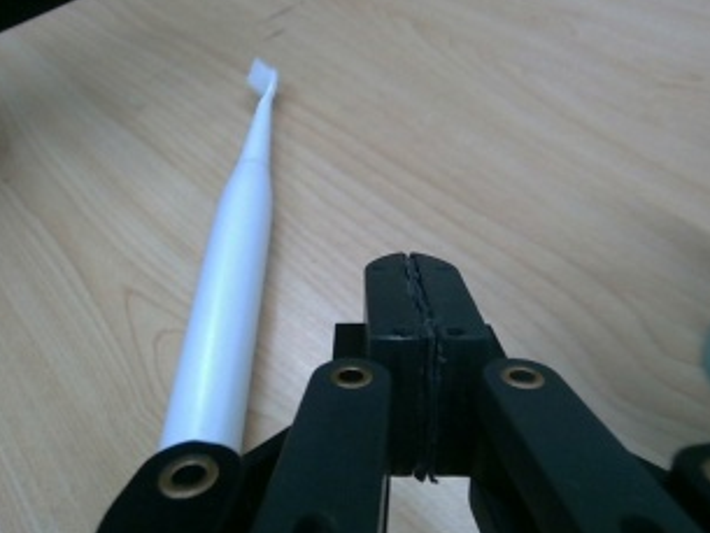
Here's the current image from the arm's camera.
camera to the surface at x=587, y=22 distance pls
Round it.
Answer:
Estimated at 30 centimetres.
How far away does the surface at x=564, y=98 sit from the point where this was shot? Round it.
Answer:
Close to 26 centimetres.
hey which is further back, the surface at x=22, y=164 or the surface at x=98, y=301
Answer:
The surface at x=22, y=164 sits farther back.
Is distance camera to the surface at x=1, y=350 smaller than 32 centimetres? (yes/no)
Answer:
yes
